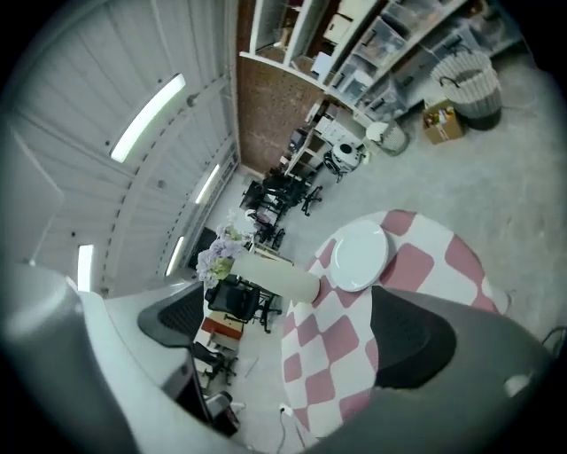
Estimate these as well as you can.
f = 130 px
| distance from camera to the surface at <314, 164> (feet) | 11 |
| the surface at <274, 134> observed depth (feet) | 10 |
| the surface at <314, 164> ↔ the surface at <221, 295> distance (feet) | 12 |
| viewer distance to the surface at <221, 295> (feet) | 6 |
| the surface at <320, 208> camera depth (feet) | 7 |
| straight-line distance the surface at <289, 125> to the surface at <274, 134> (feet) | 2 |
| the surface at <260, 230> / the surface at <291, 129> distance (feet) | 8 |
